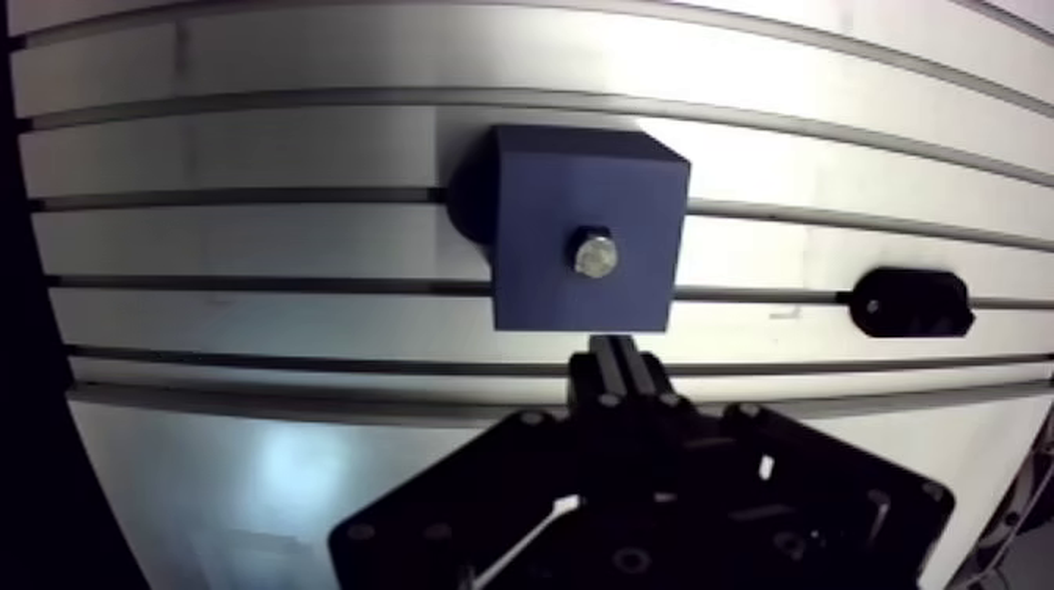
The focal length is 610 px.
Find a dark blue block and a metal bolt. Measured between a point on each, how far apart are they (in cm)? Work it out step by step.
Dark blue block: pixel (584, 176), depth: about 22.3 cm
Metal bolt: pixel (595, 248), depth: about 22.9 cm
Difference in the image plane: about 2.7 cm
Depth difference = 22.9 - 22.3 = 0.6 cm
Straight-line distance = sqrt(difference in the image plane^2 + depth difference^2) = sqrt(2.7^2 + 0.6^2) = 2.8 cm
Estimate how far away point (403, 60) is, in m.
0.264
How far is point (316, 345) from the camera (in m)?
0.327
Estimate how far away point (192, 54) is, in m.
0.254
